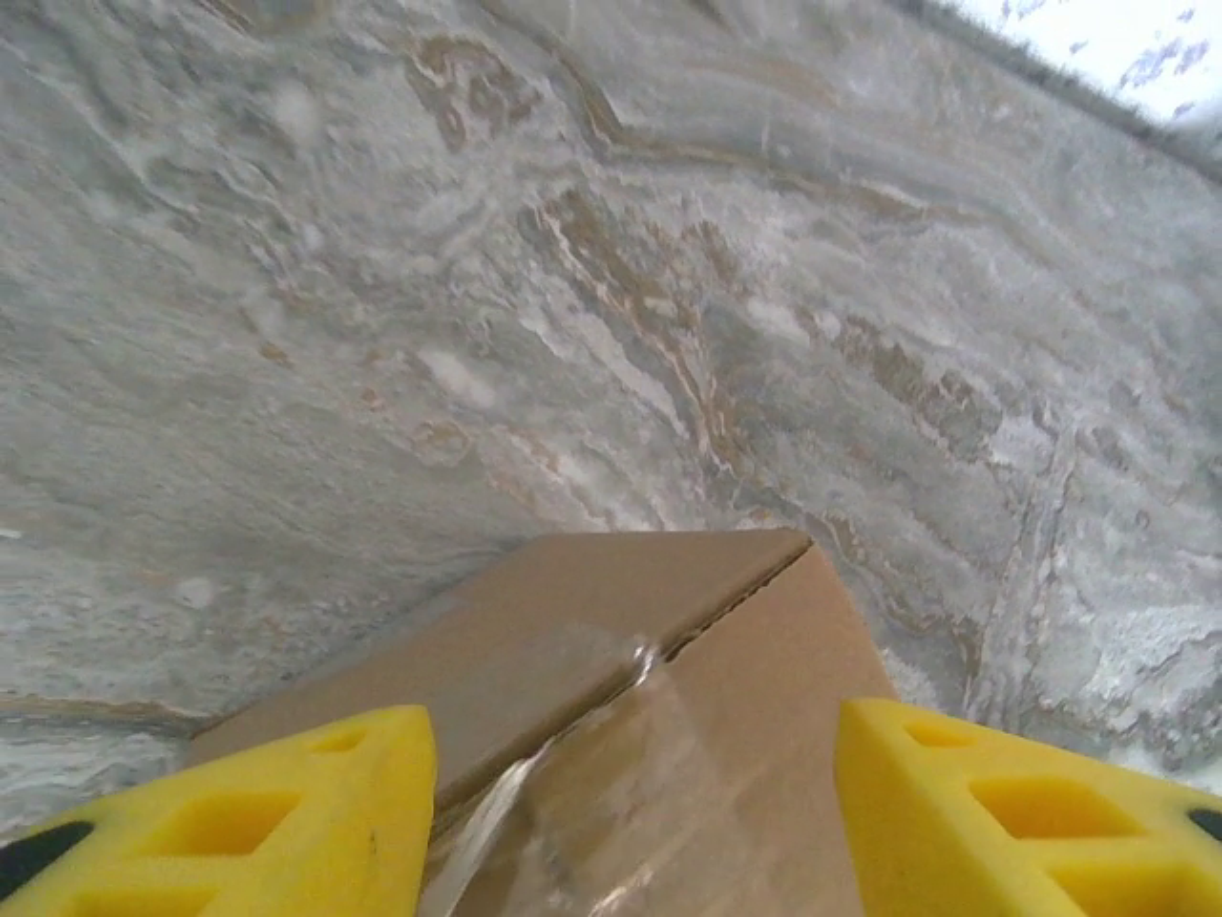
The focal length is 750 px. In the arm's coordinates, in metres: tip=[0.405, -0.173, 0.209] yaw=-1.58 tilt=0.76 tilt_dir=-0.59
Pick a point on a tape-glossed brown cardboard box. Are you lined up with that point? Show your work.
Tape-glossed brown cardboard box: at (680, 797)
Spot straight below the gripper: (561, 714)
Error right in the picture ~ 0.019 m
Error up in the picture ~ -0.014 m
Picture right, in the arm's axes = (cos(yaw), sin(yaw)) = (cos(-1.58), sin(-1.58)) = (-0.009, -1.000)
Picture up, in the arm's axes = (-sin(yaw), cos(yaw)) = (1.000, -0.009)
Move = error right * picture right + error up * picture up = 0.019 * (-0.009, -1.000) + (-0.014) * (1.000, -0.009) = (-0.014, -0.019) m
Target = tip + move = (0.405, -0.173) + (-0.014, -0.019) = (0.391, -0.192) m
Distance to move = sqrt((-0.014)**2 + (-0.019)**2) = 0.024 m
Lined up (within 0.02 m)? 0.024 >= 0.02, so no
